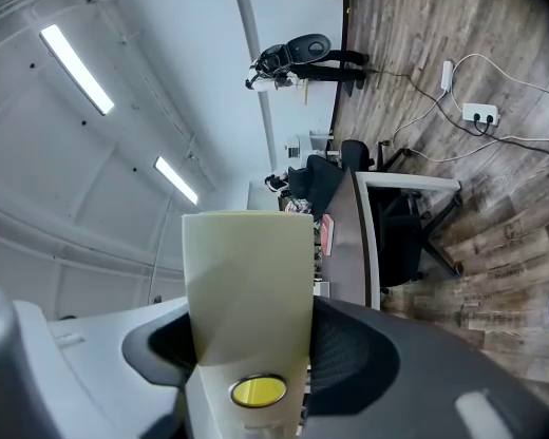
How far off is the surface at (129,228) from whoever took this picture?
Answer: 2.024 meters
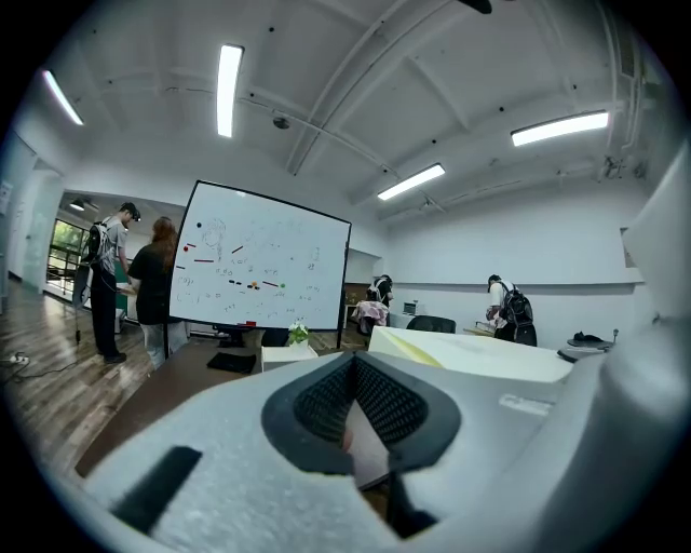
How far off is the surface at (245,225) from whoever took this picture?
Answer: 0.965 meters
